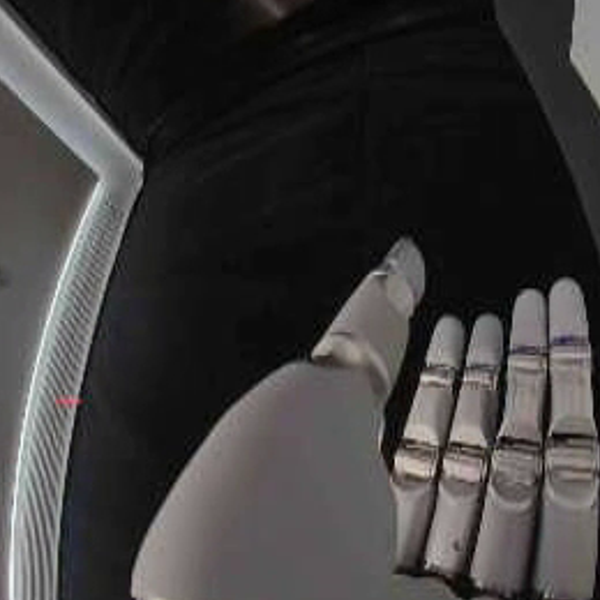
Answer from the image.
depth reading for pixel (469, 204): 723 mm
depth to pixel (243, 58): 1387 mm
nearer of pixel (79, 361) and pixel (248, 310): pixel (248, 310)
direct distance pixel (79, 361)–pixel (174, 282): 716 mm
measured depth of pixel (342, 111): 1077 mm
